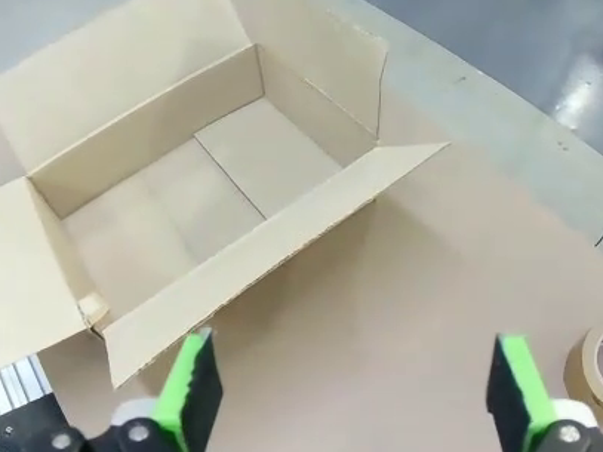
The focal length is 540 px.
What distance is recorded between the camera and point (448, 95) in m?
1.974

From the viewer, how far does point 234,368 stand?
0.540 metres

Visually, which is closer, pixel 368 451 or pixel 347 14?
pixel 368 451

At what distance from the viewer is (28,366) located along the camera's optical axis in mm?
718

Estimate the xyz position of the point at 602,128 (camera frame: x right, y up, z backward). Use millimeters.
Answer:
(1181, 375, -1821)

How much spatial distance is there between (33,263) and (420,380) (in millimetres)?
415

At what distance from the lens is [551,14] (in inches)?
88.93

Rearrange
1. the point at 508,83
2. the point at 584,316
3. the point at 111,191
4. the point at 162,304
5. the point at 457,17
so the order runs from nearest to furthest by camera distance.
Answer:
the point at 162,304
the point at 584,316
the point at 111,191
the point at 508,83
the point at 457,17

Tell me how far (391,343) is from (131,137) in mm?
415

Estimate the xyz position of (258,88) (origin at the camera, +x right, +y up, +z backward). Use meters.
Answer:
(-0.064, 0.200, -0.750)

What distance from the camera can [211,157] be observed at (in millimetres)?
711

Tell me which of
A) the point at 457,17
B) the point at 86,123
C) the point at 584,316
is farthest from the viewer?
the point at 457,17

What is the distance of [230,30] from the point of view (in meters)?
0.673

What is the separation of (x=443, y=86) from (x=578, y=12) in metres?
1.001

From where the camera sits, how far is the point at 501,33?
2183mm

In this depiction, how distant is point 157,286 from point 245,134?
0.252m

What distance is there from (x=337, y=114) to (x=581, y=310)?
1.188ft

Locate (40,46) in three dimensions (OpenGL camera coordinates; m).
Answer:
(-1.396, 0.931, -2.462)

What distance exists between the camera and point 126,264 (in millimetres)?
626

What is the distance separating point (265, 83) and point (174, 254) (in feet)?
0.922

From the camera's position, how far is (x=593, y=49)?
208.9 centimetres

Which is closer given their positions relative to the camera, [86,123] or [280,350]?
[280,350]
